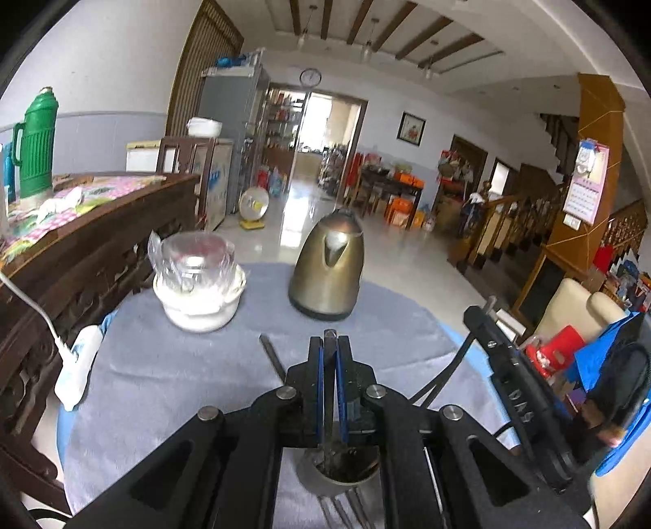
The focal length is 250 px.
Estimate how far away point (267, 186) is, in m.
3.851
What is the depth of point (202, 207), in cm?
137.4
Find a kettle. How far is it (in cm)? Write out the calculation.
Position in the image: (324, 285)
Opposite edges: (317, 318), (339, 208)
Apparent span = sqrt((339 - 317)**2 + (318 - 208)**2) = 112 px
Physical span ~ 23.8 cm
Depth = focal length * physical span / apparent span = 250 * 23.8 / 112 = 53.1 cm
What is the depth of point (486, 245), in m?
2.792
